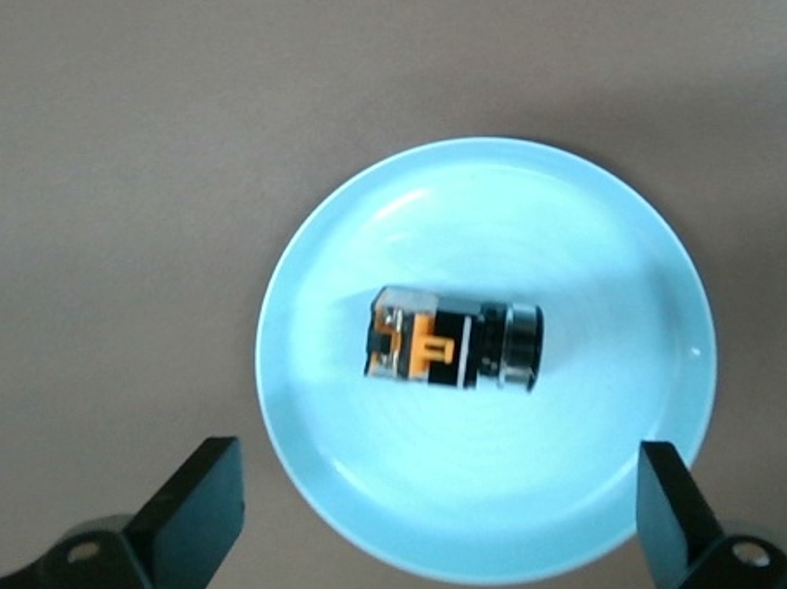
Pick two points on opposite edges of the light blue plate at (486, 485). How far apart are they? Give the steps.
Real size ≈ 18.4 cm
Edge pixels: (342, 533), (624, 186)
Apparent size = sqrt((624 - 342)^2 + (533 - 186)^2) = 447 px
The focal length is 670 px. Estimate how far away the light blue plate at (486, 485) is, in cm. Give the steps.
Depth = focal length * real size / apparent size = 670 * 18.4 / 447 = 27.6 cm
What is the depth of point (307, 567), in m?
0.30
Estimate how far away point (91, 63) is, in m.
0.28
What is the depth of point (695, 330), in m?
0.27
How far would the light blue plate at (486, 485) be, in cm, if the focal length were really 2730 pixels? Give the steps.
Depth = focal length * real size / apparent size = 2730 * 18.4 / 447 = 112.4 cm
